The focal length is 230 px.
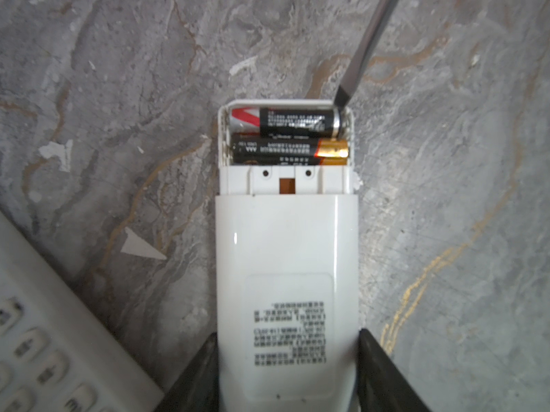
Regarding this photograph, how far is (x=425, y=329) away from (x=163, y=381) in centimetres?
11.5

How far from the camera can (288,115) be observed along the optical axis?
8.7 cm

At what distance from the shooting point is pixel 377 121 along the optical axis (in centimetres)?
10.0

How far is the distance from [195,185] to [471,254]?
0.409ft

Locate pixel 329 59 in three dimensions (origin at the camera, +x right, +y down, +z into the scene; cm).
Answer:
(2.4, -5.9, 10.0)

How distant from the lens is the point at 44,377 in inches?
3.06

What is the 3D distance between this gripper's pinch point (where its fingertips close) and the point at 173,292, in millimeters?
51

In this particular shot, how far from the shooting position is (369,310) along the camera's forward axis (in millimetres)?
98

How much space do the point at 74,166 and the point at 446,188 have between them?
0.159 metres

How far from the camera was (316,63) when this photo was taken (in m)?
0.100

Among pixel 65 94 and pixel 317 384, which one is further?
pixel 65 94

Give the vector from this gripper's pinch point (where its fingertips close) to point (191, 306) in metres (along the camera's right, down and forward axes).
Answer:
(-0.040, -0.014, 0.007)

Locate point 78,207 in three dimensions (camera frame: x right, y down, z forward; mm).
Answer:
(-81, 1, 101)

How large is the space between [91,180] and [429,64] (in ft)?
0.498

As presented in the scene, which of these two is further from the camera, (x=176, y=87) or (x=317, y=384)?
(x=176, y=87)

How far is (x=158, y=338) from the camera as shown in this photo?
9.9cm

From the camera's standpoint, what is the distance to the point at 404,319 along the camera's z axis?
9.8 cm

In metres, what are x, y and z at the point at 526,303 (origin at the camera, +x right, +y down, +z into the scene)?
(0.114, 0.041, 0.097)

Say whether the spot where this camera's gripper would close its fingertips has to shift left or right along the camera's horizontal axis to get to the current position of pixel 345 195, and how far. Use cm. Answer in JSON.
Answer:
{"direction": "right", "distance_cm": 2.1}

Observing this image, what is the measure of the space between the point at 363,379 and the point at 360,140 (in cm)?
8.8

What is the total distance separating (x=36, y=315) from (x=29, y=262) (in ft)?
0.063

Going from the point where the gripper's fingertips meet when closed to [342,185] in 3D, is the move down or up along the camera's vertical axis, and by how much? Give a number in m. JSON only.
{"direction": "up", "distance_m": 0.061}

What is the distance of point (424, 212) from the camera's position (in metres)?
0.099

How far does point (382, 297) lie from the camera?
0.098 m
